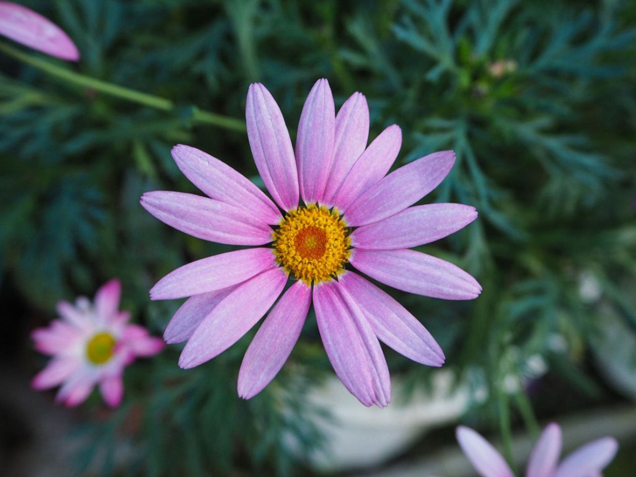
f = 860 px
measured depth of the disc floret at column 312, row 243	14.7 cm
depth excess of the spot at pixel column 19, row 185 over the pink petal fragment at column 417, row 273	8.3 cm
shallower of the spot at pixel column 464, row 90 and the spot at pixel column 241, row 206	the spot at pixel column 241, row 206
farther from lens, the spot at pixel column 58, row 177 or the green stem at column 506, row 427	the spot at pixel column 58, row 177
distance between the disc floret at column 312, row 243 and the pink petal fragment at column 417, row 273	2.3 cm
